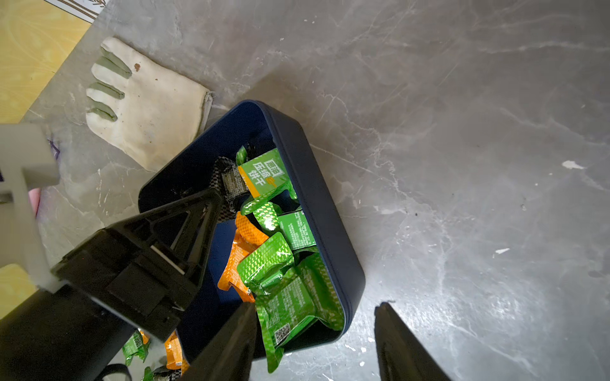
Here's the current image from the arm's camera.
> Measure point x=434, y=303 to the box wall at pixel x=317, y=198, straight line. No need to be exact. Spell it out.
one hundred twenty-seven millimetres
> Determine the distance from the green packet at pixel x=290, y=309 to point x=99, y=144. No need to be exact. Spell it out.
four hundred thirty-five millimetres
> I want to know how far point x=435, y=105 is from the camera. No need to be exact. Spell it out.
one hundred seventy-four millimetres
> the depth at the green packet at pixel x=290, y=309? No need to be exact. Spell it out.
one hundred seventy-seven millimetres
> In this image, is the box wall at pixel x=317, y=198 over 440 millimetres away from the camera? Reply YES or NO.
NO
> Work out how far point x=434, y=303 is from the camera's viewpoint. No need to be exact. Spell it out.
one hundred seventy-nine millimetres
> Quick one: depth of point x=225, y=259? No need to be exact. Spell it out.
two hundred sixty-five millimetres
